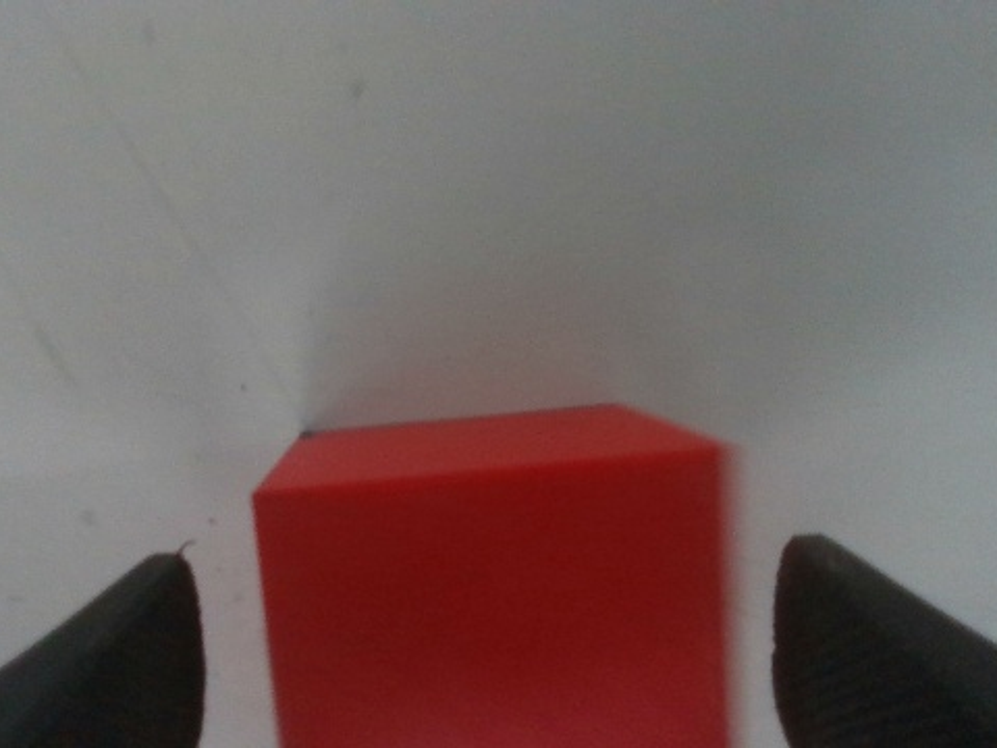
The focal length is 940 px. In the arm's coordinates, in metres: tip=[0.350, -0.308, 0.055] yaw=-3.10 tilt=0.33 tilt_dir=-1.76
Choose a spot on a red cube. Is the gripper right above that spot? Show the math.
Red cube: at (489, 570)
Spot straight below the gripper: (496, 604)
Offset right in the picture ~ -0.002 m
Offset up in the picture ~ 0.008 m
Picture right, in the arm's axes = (cos(yaw), sin(yaw)) = (cos(-3.10), sin(-3.10)) = (-0.999, -0.042)
Picture up, in the arm's axes = (-sin(yaw), cos(yaw)) = (0.042, -0.999)
Move = offset right * picture right + offset up * picture up = -0.002 * (-0.999, -0.042) + 0.008 * (0.042, -0.999) = (0.002, -0.008) m
New position = tip + move = (0.350, -0.308) + (0.002, -0.008) = (0.352, -0.316) m
Length of the move = sqrt(0.002**2 + (-0.008)**2) = 0.008 m
Lined up (within 0.02 m)? 0.008 < 0.02, so yes
